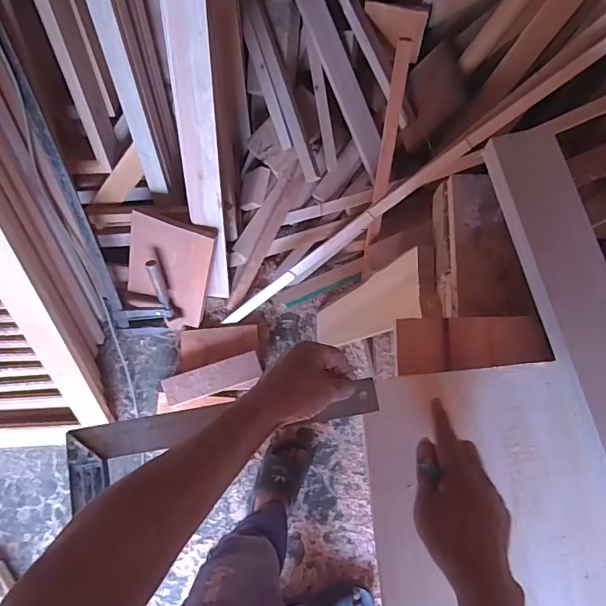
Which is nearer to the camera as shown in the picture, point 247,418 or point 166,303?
point 247,418

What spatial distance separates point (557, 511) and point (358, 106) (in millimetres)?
1023

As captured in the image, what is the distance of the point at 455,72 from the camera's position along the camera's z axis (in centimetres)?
112.5

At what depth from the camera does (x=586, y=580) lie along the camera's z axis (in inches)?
18.65

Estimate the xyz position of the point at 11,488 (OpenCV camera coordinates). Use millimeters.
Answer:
(-749, 480, 1180)

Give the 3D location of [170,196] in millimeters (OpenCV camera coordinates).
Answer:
(-326, -259, 1169)

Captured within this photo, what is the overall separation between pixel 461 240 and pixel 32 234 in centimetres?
82.5

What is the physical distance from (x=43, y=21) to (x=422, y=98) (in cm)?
81.3

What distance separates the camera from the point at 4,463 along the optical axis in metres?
1.178

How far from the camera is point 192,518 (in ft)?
1.202

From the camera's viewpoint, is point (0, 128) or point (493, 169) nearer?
point (493, 169)

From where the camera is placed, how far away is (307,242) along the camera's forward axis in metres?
1.292

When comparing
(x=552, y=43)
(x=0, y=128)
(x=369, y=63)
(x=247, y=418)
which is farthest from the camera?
(x=369, y=63)

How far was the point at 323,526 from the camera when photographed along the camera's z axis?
46.43 inches

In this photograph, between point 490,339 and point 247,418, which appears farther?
point 490,339

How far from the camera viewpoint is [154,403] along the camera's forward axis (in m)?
1.234

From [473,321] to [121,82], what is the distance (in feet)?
2.720

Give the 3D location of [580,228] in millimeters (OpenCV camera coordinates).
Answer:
(317, -84, 535)

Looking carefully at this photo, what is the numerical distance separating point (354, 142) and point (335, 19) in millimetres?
283

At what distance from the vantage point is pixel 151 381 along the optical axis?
125.2 centimetres

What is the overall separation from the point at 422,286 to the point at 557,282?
9.36 inches

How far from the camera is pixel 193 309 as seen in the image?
122.8cm

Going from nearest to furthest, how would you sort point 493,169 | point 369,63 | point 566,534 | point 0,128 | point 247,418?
point 247,418
point 566,534
point 493,169
point 0,128
point 369,63
